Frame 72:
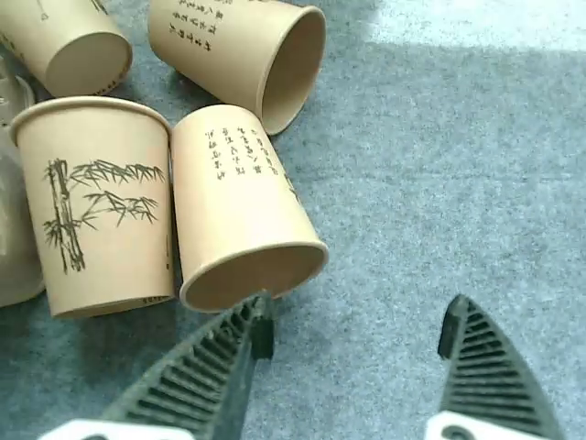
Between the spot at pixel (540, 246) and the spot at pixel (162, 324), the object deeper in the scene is the spot at pixel (540, 246).
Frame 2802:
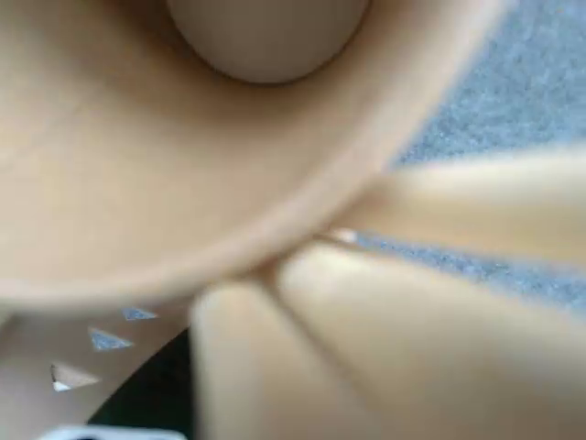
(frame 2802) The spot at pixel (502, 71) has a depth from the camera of one hundred sixty-one millimetres.
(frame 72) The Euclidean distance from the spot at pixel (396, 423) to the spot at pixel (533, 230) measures one hundred forty-two millimetres.
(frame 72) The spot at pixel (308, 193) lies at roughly two hundred forty-one millimetres from the camera.
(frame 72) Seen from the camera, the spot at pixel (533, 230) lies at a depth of two hundred fifty-five millimetres.
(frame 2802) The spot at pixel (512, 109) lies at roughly one hundred sixty-eight millimetres from the camera.
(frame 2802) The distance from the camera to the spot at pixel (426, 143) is one hundred eighty-one millimetres.
